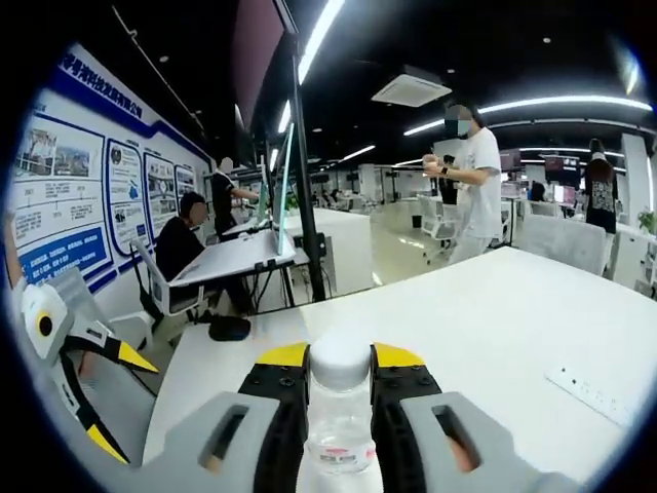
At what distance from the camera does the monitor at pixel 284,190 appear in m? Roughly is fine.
About 0.4 m.
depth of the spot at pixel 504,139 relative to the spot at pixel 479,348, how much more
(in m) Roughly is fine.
About 3.4 m.
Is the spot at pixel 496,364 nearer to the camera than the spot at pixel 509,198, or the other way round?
The spot at pixel 496,364.
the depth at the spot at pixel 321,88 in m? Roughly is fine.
About 2.7 m.
